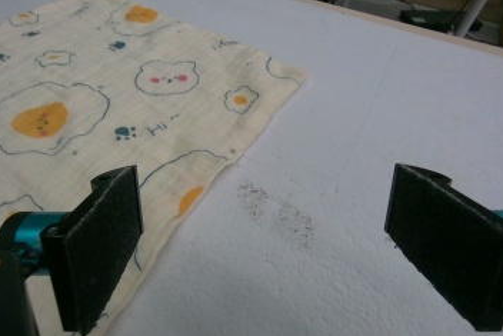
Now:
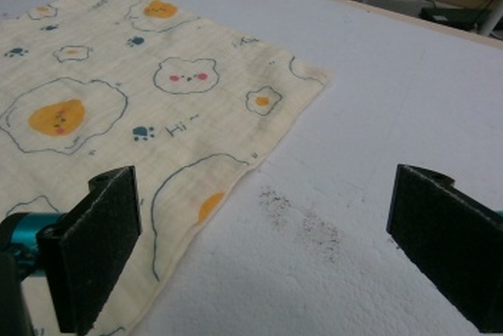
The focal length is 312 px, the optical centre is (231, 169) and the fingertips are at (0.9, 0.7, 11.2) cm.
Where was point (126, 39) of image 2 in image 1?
[108, 43]
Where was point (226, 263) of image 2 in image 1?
[206, 252]
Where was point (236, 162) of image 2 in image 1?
[215, 157]
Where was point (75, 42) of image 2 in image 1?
[57, 47]
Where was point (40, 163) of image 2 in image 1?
[24, 164]
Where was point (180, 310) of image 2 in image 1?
[162, 297]
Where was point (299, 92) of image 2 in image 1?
[275, 90]
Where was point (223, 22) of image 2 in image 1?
[203, 25]
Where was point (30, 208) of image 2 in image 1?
[15, 206]
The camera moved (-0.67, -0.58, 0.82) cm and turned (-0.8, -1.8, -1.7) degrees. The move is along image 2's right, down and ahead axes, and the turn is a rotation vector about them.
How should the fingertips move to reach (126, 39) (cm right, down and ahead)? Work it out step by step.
In image 1: (108, 43)
Lens distortion: small
Corrected for the turn = (108, 43) rotated by (0.8, 1.8, 1.7) degrees = (122, 36)
Parallax in x = 122 − 126 = -4 px, too small to triangulate
Depth ≈ 28.5 cm
Right of the camera = (x − centre x) × depth ÷ focal length = (126 − 231) × 28.5 ÷ 312 = -9.6 cm
Down from the camera = (y − centre y) × depth ÷ focal length = (39 − 169) × 28.5 ÷ 312 = -11.9 cm
From the fingertips = (right, down, depth) − fingertips = (-9.6, -11.9, 28.5) − (0.9, 0.7, 11.2) = (-10.5, -12.6, 17.3) cm
Between the fingers? no
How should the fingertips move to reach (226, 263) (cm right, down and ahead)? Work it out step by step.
In image 1: (206, 252)
Lens distortion: small
Corrected for the turn = (206, 252) rotated by (0.8, 1.8, 1.7) degrees = (214, 247)
Parallax in y = 247 − 263 = -16 px
Pixels from centre = 247 − 169 = 78 px
Depth = (focal length × move down − pixels from centre × move ahead) ÷ parallax = (312 × (-0.58) − 78 × 0.82) ÷ (-16) = (-180.96 − 63.96) ÷ (-16) = -244.92 ÷ (-16) = 15.3 cm
Right of the camera = (x − centre x) × depth ÷ focal length = (226 − 231) × 15.3 ÷ 312 = -0.2 cm
Down from the camera = (y − centre y) × depth ÷ focal length = (263 − 169) × 15.3 ÷ 312 = 4.6 cm
From the fingertips = (right, down, depth) − fingertips = (-0.2, 4.6, 15.3) − (0.9, 0.7, 11.2) = (-1.1, 3.9, 4.1) cm
Between the fingers? no
